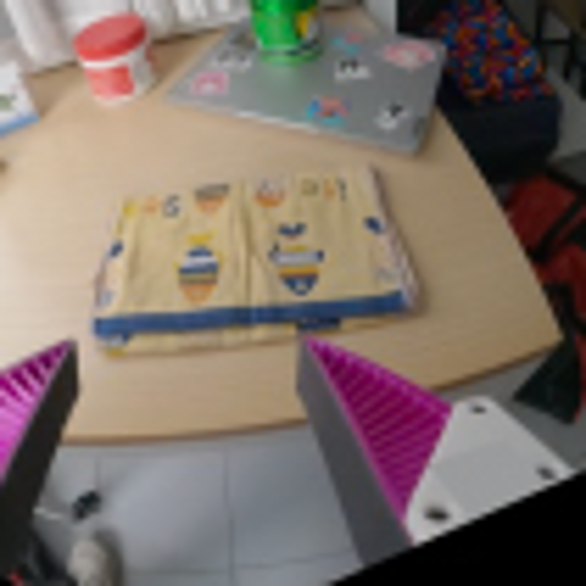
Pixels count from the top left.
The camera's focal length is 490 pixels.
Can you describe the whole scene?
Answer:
A folded yellow cloth with a blue band lies on a light wooden table, with a sticker-covered grey laptop, a green container and a red-and-white tub behind it. Two gripper fingers with magenta ridged insides reach in from the bottom of the view. A tiled floor shows below the table, and colourful items sit off to the right.
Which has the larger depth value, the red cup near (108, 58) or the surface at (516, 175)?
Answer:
the surface at (516, 175)
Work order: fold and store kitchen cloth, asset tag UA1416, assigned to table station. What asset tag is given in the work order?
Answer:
UA1416
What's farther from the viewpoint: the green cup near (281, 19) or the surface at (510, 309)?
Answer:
the green cup near (281, 19)
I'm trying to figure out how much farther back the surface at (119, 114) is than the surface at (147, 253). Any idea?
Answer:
approx. 12.8 centimetres
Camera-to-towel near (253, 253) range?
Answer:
approx. 41.1 centimetres
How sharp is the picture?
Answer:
Blurry and low in detail.
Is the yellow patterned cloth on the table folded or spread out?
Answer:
The yellow patterned cloth is folded into a neat rectangle.
